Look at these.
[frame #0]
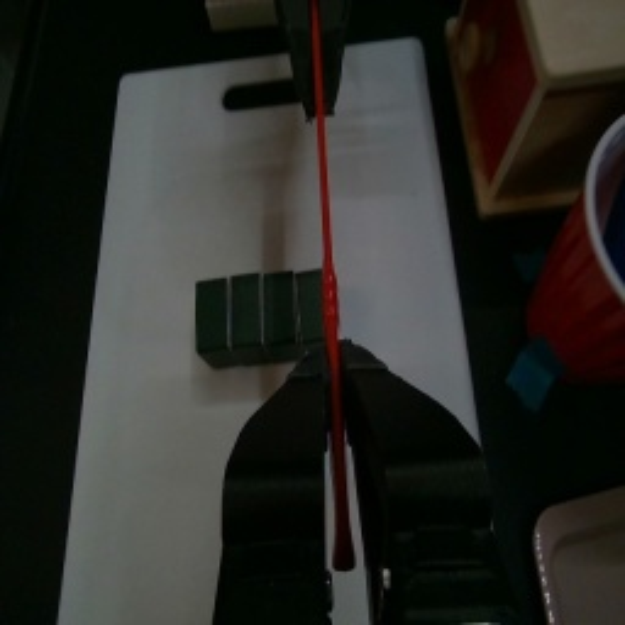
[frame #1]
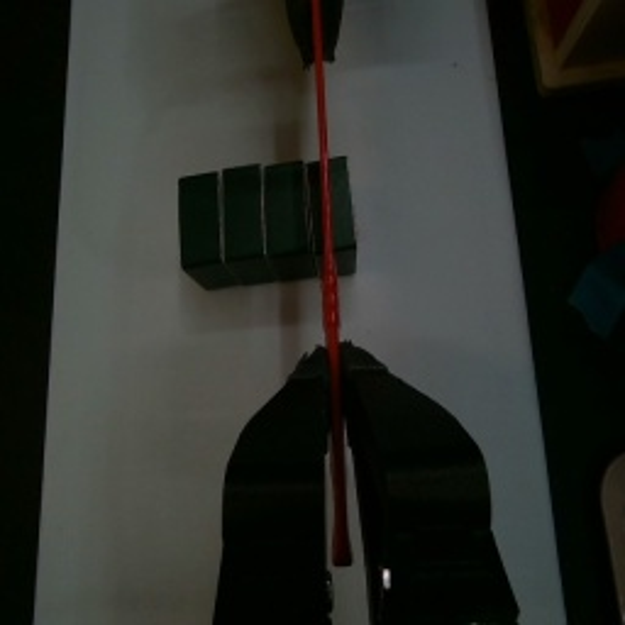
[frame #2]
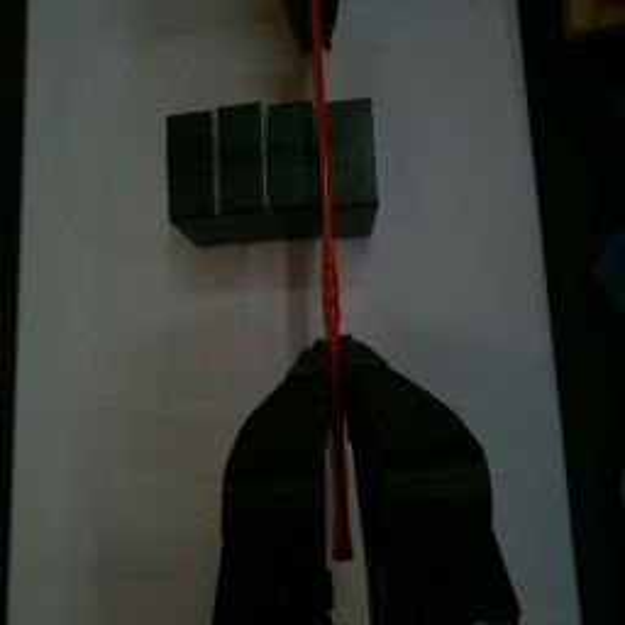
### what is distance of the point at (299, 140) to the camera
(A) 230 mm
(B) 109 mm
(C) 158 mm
C

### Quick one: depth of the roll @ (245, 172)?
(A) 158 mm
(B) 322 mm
A

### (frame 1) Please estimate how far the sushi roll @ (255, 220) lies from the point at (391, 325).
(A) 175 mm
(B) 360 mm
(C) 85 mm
C

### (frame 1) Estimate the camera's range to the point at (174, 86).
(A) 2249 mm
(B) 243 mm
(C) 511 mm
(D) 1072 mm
B

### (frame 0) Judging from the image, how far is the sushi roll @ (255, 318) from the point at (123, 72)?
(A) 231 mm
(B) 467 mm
A

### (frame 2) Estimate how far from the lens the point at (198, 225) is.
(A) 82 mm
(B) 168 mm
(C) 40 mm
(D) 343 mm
B

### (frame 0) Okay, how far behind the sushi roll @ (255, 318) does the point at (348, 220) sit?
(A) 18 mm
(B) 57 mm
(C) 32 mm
B

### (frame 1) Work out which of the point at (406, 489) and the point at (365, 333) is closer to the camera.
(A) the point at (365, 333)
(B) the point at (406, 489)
B

